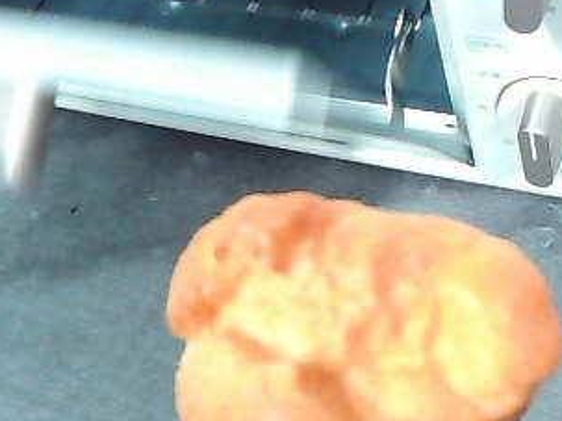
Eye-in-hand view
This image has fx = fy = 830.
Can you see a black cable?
no

